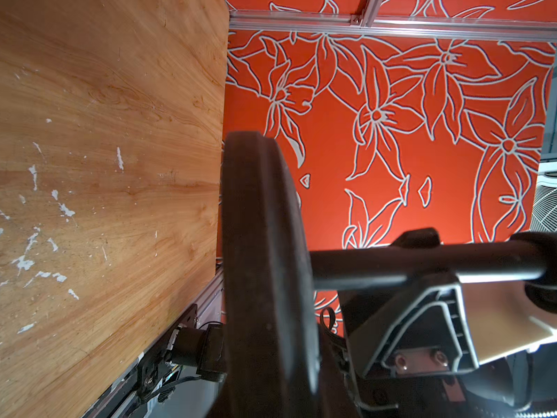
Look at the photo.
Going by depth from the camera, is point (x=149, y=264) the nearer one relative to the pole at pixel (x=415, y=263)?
no

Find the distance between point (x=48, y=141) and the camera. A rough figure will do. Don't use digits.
twenty-three centimetres

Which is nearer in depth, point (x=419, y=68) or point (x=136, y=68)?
point (x=136, y=68)

